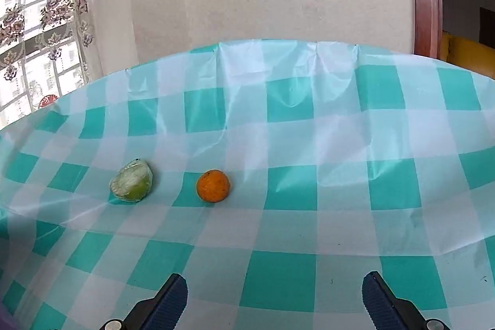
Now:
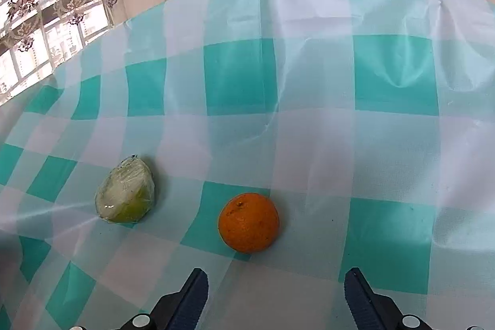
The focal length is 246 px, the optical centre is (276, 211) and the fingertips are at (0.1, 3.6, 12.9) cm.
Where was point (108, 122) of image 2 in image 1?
[112, 140]
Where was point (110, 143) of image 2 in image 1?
[114, 154]
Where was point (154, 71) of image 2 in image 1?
[148, 106]
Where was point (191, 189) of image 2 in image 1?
[176, 177]
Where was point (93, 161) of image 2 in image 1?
[102, 166]
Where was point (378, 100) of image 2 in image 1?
[279, 115]
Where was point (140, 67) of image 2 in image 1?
[138, 102]
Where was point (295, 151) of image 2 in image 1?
[236, 148]
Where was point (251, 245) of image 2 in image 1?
[215, 197]
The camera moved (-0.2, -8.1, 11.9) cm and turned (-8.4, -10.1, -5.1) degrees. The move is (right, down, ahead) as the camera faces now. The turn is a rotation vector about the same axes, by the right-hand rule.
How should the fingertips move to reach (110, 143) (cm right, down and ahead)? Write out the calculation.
In image 1: (114, 154)
Lens distortion: too large to triangulate
Estimated depth ≈ 21.4 cm
Right of the camera ≈ -17.9 cm
Down from the camera ≈ -7.3 cm
Offset = (right, down, depth) - fingertips = (-17.9, -7.3, 21.4) - (0.1, 3.6, 12.9) = (-18.0, -10.9, 8.5) cm
Between the fingers? no
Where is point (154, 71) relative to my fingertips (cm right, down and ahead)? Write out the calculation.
In image 1: (148, 106)
Lens distortion: too large to triangulate
Estimated depth ≈ 18.1 cm
Right of the camera ≈ -11.4 cm
Down from the camera ≈ -13.0 cm
Offset = (right, down, depth) - fingertips = (-11.4, -13.0, 18.1) - (0.1, 3.6, 12.9) = (-11.5, -16.6, 5.2) cm
Between the fingers? no
